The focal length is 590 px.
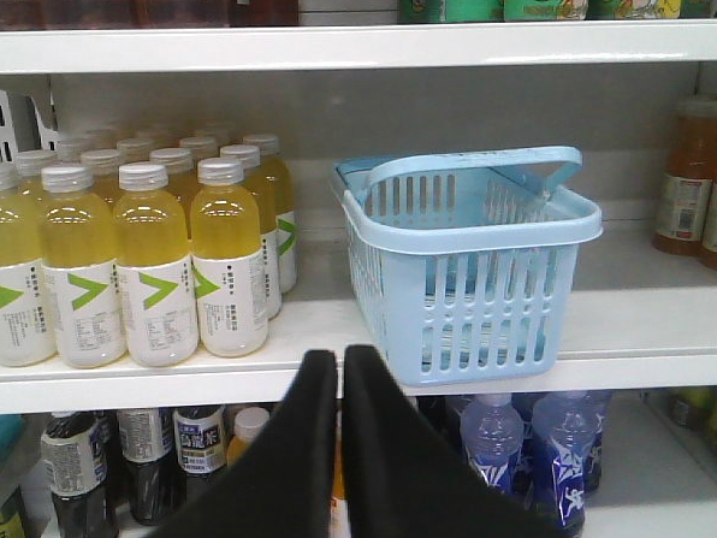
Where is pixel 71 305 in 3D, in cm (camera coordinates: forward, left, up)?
(51.8, 25.2, -3.2)

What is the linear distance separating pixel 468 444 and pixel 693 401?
43.0 cm

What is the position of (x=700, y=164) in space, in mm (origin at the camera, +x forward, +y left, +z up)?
(758, -426, 131)

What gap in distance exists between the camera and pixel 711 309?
2.158 feet

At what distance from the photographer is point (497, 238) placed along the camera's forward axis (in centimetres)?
44.8

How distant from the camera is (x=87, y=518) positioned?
0.693m

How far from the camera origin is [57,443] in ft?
2.147

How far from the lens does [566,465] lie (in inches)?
27.74

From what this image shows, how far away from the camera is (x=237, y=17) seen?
60.9 centimetres

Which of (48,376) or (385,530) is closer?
(385,530)

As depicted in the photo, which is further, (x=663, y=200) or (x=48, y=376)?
(x=663, y=200)

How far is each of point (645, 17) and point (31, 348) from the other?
61.0 centimetres

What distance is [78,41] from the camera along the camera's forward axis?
42.6 centimetres

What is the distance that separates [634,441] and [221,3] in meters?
0.824

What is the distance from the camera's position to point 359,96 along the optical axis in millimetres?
807

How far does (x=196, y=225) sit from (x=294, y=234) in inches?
6.86

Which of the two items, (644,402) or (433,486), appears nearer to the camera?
(433,486)
